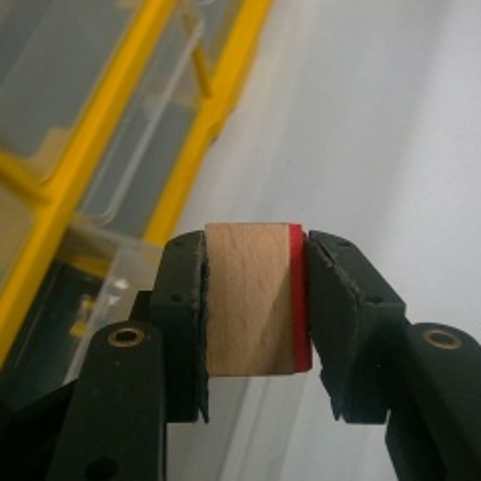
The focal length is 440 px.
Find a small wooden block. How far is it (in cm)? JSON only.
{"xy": [257, 341], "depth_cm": 8.5}
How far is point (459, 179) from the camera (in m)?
0.262
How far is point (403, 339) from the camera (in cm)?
6.9
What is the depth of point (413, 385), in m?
0.062
